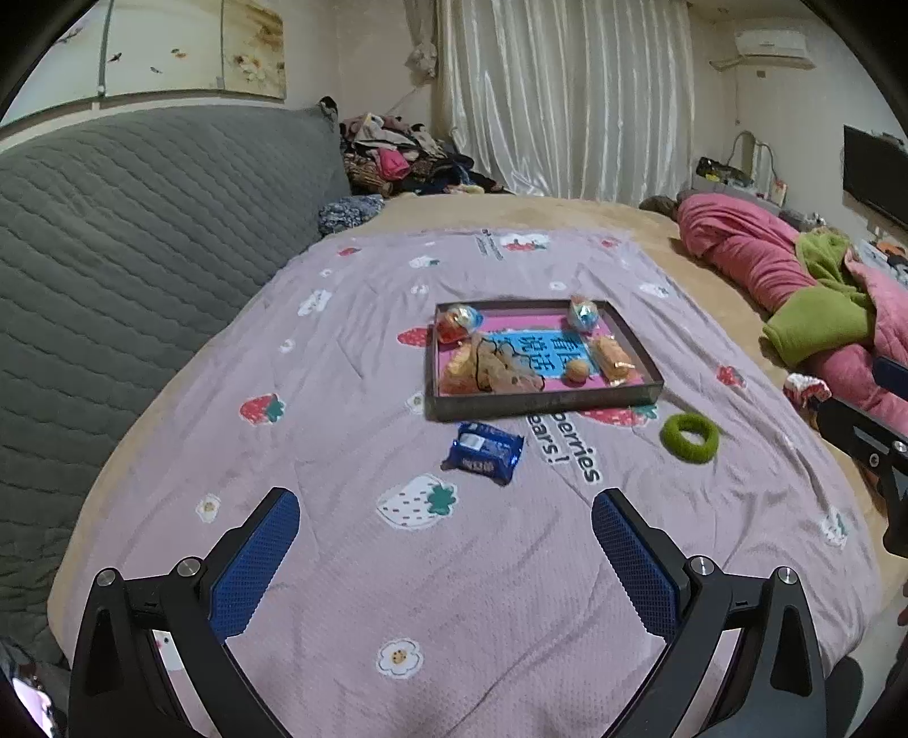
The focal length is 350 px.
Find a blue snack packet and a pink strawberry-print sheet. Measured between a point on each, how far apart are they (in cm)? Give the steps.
Blue snack packet: pixel (483, 449), depth ≈ 34.4 cm
Pink strawberry-print sheet: pixel (487, 621), depth ≈ 22.6 cm
Difference in the image plane ≈ 11.8 cm
Depth difference = 34.4 − 22.6 = 11.8 cm
Straight-line distance = √(difference in the image plane² + depth difference²) = √(11.8² + 11.8²) = 16.7 cm
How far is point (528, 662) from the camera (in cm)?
19.5
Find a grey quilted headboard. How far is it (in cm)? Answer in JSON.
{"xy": [219, 188], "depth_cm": 62.3}
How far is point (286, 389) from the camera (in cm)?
45.0
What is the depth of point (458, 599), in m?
0.243
